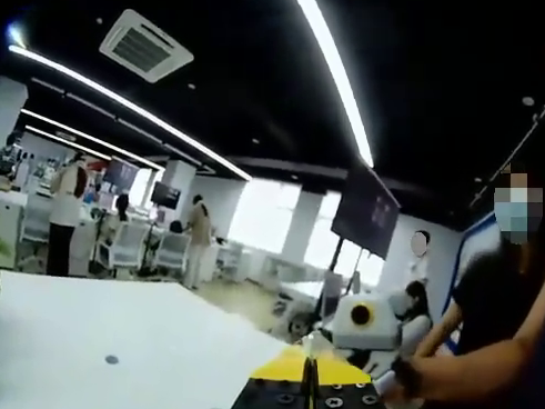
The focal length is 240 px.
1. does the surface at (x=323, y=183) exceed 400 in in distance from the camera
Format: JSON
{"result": false}
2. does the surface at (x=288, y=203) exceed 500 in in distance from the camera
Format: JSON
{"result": false}
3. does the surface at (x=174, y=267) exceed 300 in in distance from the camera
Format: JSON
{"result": false}
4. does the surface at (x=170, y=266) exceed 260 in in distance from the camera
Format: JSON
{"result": false}
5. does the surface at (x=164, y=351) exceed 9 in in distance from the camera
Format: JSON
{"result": true}
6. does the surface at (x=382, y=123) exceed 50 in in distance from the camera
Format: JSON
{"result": true}
